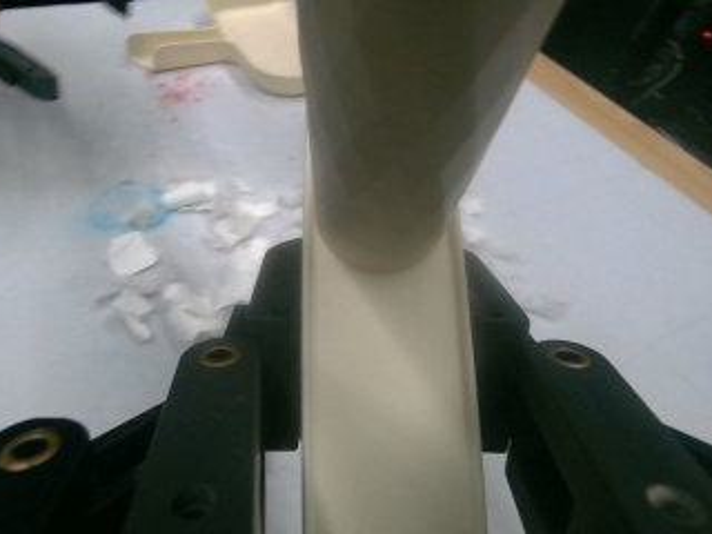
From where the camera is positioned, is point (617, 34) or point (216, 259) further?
point (617, 34)

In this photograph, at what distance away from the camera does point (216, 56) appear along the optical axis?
416mm

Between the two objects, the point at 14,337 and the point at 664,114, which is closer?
the point at 14,337

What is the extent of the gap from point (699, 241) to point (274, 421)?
1.268 feet

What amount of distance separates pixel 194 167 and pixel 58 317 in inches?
5.37

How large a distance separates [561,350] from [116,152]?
1.095ft

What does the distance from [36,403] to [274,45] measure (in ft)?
1.22

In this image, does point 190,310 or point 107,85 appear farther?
point 107,85

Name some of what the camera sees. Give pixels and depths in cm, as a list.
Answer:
- handle [390, 368]: 7.7 cm

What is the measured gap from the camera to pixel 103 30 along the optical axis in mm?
430

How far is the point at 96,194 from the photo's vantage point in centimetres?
29.9

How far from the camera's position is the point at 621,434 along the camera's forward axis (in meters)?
0.06

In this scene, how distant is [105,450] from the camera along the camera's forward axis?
0.06m

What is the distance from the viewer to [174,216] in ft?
0.97

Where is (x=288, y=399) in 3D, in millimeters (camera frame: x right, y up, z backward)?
(-11, -21, -77)

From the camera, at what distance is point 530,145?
409mm

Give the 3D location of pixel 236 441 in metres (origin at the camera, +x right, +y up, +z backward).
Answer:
(-0.014, -0.020, -0.056)

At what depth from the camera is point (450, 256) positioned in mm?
89
